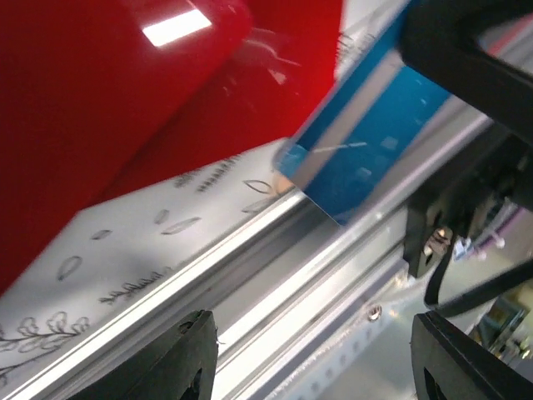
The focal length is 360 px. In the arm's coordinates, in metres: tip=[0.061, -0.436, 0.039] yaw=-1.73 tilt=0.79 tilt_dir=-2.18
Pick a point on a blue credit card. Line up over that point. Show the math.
Blue credit card: pixel (347, 146)
Where the gripper would land: (238, 250)
Gap right in the image ≈ 0.039 m
Gap up in the image ≈ 0.026 m
Image right, in the arm's axes = (cos(yaw), sin(yaw)) = (cos(-1.73), sin(-1.73)) = (-0.159, -0.987)
Image up, in the arm's axes = (-sin(yaw), cos(yaw)) = (0.987, -0.159)
Move = gap right · image right + gap up · image up = 0.039 · (-0.159, -0.987) + 0.026 · (0.987, -0.159) = (0.019, -0.043) m
Goal = tip + move = (0.061, -0.436) + (0.019, -0.043) = (0.080, -0.479) m
Distance to move = √(0.019² + (-0.043)²) = 0.047 m
Already lined up (within 0.02 m)? 0.047 ≥ 0.02, so no
